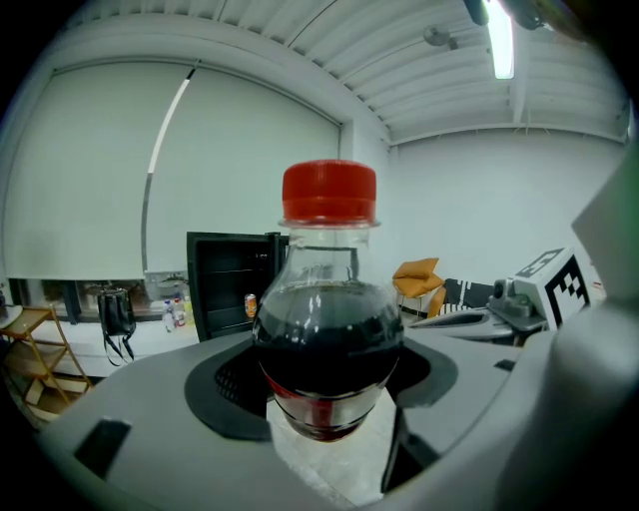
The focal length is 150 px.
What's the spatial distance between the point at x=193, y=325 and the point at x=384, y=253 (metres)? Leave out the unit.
2.30

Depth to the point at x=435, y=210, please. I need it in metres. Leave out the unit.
1.70

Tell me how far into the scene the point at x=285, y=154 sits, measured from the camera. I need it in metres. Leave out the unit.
1.22

